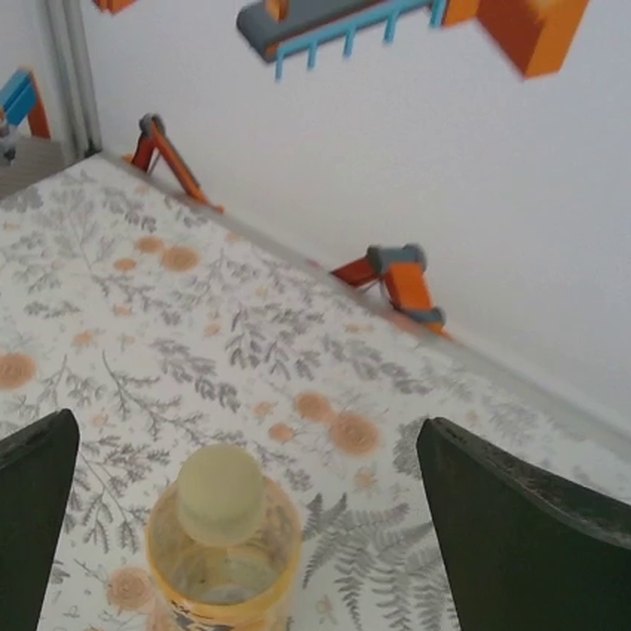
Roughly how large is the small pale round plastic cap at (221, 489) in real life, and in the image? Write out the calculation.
Actual size ≈ 3.4 cm
Edge pixels: (221, 444), (221, 545)
Size in pixels = 545 - 444 = 101 px
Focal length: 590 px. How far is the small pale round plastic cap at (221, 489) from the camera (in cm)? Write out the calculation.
Depth = focal length × actual size / size in pixels = 590 × 3.4 / 101 = 19.9 cm
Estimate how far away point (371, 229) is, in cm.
56.2
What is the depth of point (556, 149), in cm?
41.1
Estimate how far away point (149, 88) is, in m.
0.664
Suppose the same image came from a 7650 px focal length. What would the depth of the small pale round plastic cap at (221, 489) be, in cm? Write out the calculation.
Depth = focal length × actual size / size in pixels = 7650 × 3.4 / 101 = 257.5 cm
